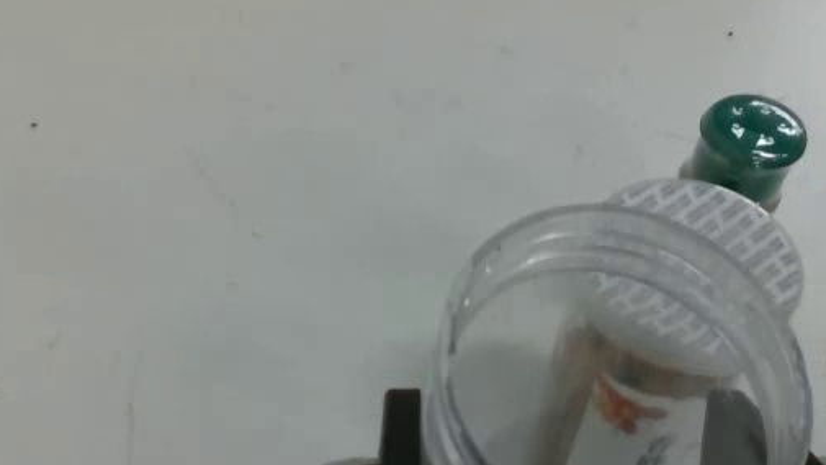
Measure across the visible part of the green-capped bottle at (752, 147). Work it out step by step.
Real size ≈ 3.3 cm
Edge pixels: (700, 127), (793, 164)
Apparent size = √((793 − 700)² + (164 − 127)²) = 100 px
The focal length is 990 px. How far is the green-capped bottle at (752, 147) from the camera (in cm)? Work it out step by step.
Distance = focal length × real size ÷ apparent size = 990 × 3.3 ÷ 100 = 32.7 cm
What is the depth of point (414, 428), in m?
0.17
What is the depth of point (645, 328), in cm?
27.1
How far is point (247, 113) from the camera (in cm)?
48.6
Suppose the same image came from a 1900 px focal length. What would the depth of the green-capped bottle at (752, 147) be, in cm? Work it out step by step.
Distance = focal length × real size ÷ apparent size = 1900 × 3.3 ÷ 100 = 62.7 cm
